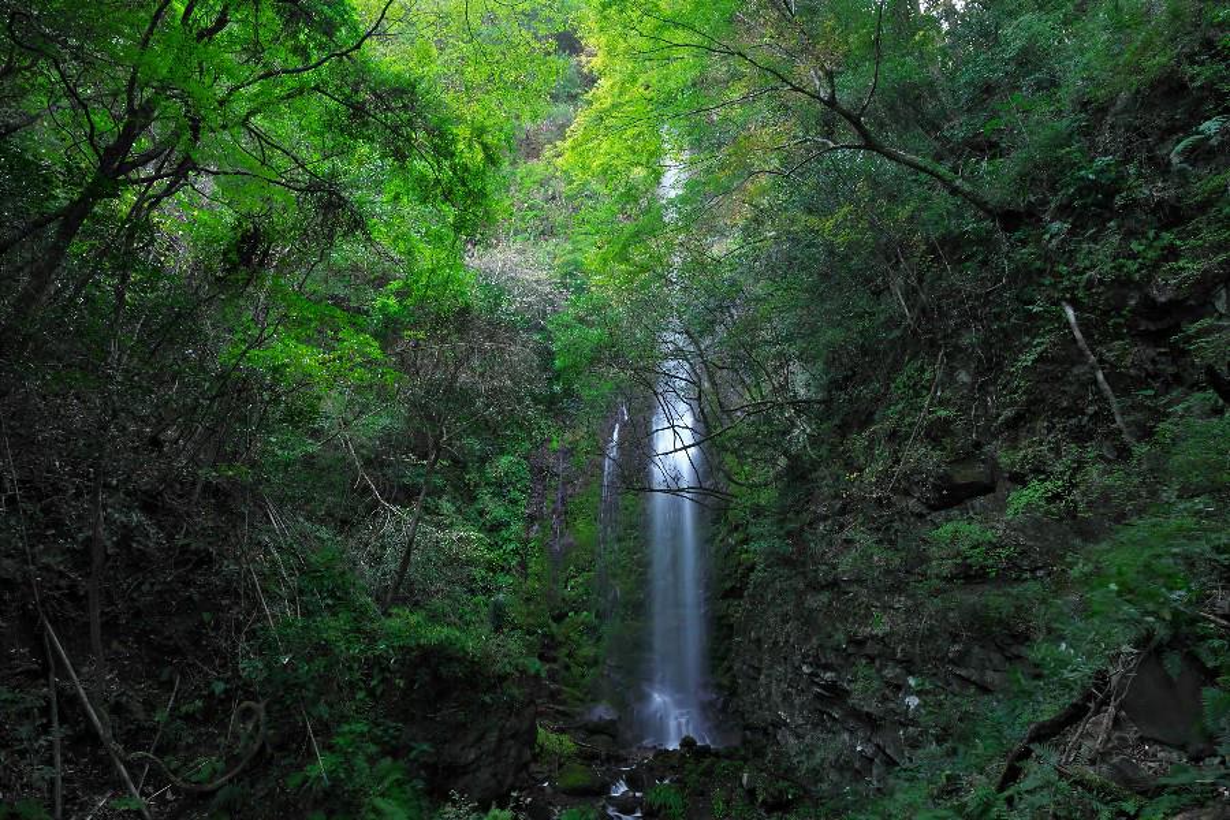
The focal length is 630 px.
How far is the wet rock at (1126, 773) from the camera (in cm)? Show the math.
Endpoints: (1108, 761), (1149, 792)
Actual span ≈ 25.1 cm
Span in pixels = √((1149 − 1108)² + (792 − 761)²) = 51 px
Distance from the camera = focal length × actual span ÷ span in pixels = 630 × 25.1 ÷ 51 = 310.1 cm
